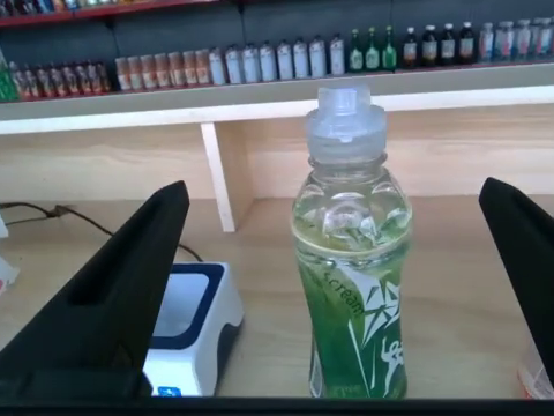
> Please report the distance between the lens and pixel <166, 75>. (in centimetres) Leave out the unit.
196.4
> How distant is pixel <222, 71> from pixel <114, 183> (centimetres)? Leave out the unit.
140.1
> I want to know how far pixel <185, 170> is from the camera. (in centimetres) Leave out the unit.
60.8
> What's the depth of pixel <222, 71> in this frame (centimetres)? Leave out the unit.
189.3
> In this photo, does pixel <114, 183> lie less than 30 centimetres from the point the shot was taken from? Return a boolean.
False
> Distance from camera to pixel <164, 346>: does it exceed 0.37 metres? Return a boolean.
False
